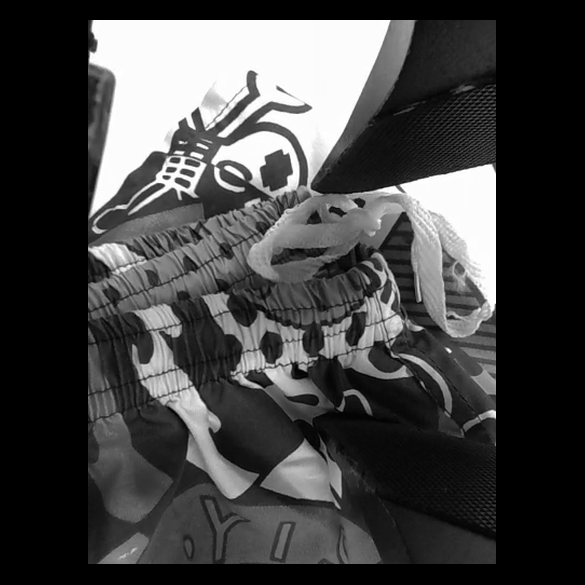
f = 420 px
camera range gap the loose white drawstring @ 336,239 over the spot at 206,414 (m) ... 0.022
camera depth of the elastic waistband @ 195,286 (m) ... 0.132
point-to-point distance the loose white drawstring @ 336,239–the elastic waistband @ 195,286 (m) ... 0.049
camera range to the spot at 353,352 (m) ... 0.143
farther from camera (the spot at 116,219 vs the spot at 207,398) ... spot at 116,219
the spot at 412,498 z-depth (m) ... 0.085
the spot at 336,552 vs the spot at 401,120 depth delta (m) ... 0.035
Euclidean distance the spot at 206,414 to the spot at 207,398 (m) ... 0.005
